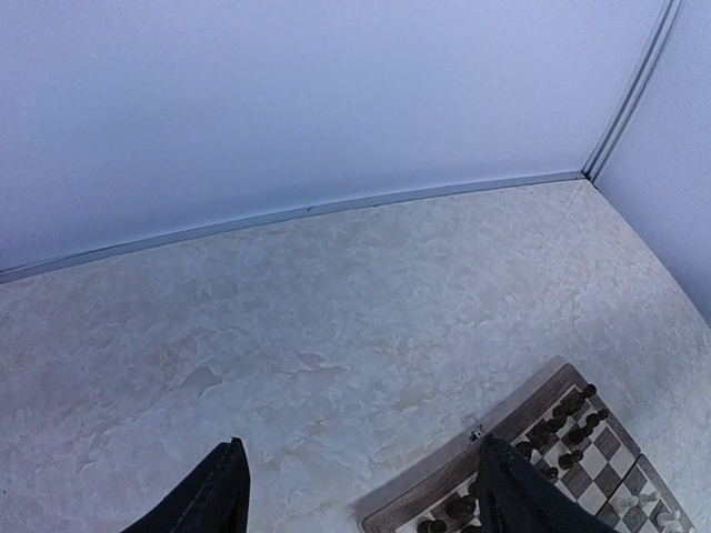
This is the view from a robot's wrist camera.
Would point (391, 102) be farther from the viewpoint than point (81, 394)? Reply YES or NO. -> YES
Give the depth of point (279, 31) relative to the camera. Answer in cm. -> Approximately 34.7 cm
What depth does the camera see point (106, 289) at? Answer in cm. -> Approximately 40.0 cm
depth of point (592, 472)
Answer in cm. -> Approximately 30.9 cm
Is it point (600, 268) or point (642, 470) that's closer to the camera? -> Point (642, 470)
need distance point (391, 102) to point (592, 472)
Answer in cm. -> Approximately 48.8 cm
Point (642, 470) and point (106, 289): distance? Answer in cm. -> Approximately 64.8 cm
